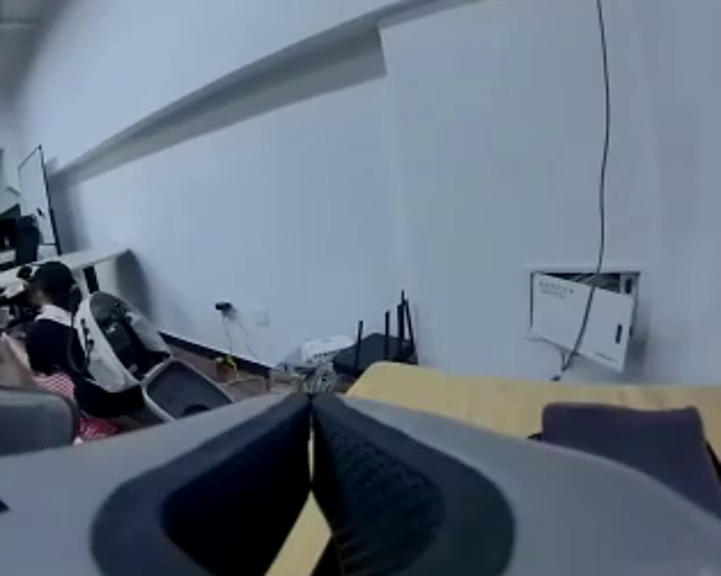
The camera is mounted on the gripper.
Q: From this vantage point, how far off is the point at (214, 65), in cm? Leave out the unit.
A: 111.2
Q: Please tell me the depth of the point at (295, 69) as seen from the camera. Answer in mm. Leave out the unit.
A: 1117
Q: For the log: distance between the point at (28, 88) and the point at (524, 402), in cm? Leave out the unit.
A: 481.8
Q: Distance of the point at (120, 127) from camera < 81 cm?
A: No
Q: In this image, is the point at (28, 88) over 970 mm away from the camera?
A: Yes
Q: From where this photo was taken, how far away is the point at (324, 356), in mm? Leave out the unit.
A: 1205
